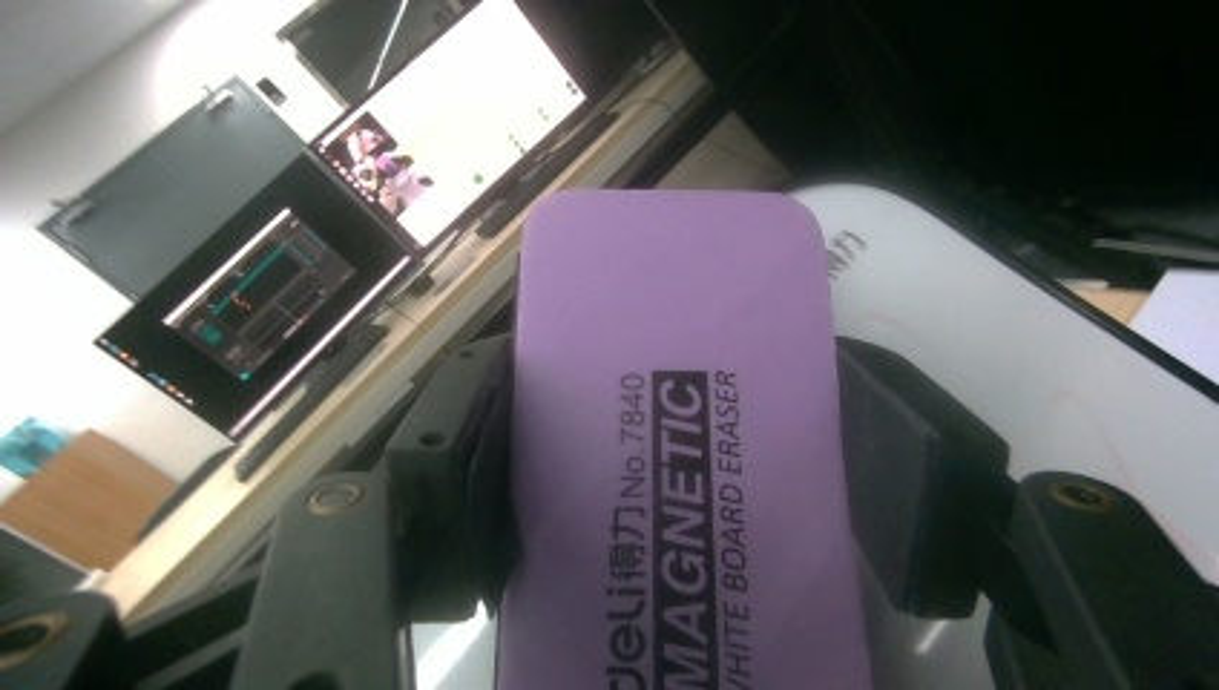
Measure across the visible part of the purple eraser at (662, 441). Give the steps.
Real size ≈ 4.6 cm
Edge pixels: (516, 441), (838, 441)
Apparent size = 838 − 516 = 322 px
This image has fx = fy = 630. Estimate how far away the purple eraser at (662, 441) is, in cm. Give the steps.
Distance = focal length × real size / apparent size = 630 × 4.6 / 322 = 9.0 cm
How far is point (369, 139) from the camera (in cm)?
144.5
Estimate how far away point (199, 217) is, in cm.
355.7
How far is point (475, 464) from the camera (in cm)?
7.5
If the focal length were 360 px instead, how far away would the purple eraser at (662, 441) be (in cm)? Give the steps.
Distance = focal length × real size / apparent size = 360 × 4.6 / 322 = 5.1 cm
